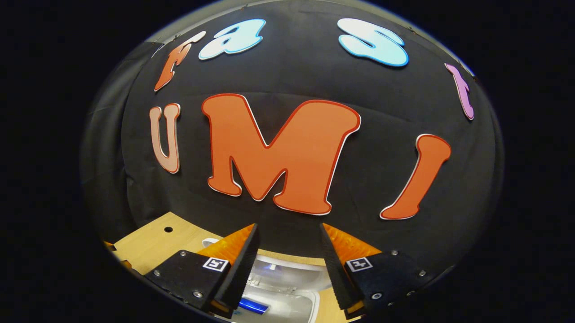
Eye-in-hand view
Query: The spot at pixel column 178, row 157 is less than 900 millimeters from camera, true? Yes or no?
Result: Yes
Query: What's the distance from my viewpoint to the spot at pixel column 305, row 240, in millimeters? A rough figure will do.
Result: ~389 millimeters
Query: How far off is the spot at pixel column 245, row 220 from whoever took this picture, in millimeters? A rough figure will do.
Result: ~395 millimeters
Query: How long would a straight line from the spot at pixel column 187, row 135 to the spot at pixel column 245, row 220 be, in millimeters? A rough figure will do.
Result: ~326 millimeters
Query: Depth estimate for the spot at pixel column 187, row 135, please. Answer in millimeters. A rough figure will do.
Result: ~309 millimeters
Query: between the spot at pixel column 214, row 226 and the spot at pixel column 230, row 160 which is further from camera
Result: The spot at pixel column 214, row 226
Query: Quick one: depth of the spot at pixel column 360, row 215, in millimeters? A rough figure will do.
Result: ~316 millimeters
